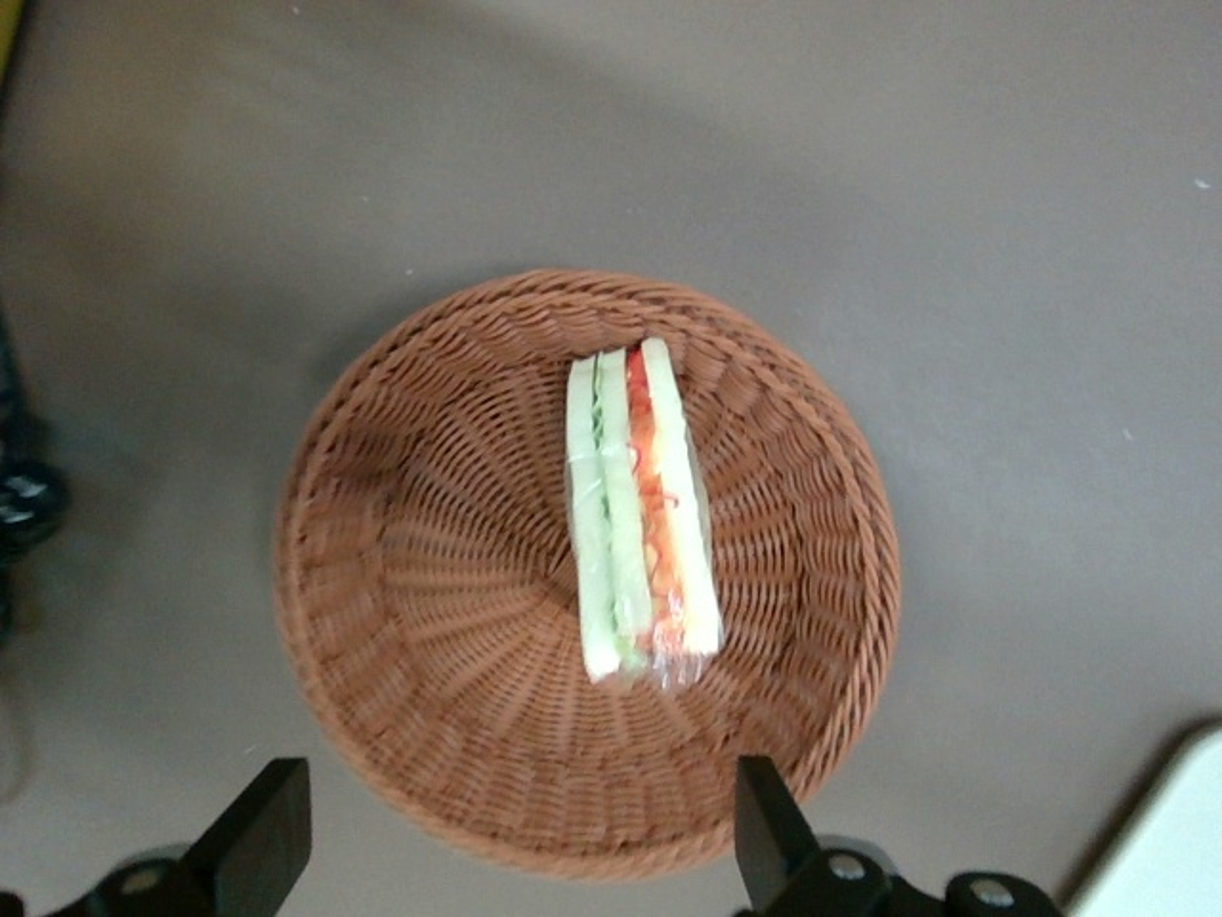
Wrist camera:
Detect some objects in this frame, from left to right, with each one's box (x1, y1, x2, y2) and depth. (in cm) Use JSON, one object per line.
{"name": "brown wicker basket", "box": [277, 271, 899, 879], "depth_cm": 38.9}
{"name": "wrapped sandwich", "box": [567, 338, 724, 688], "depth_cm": 29.2}

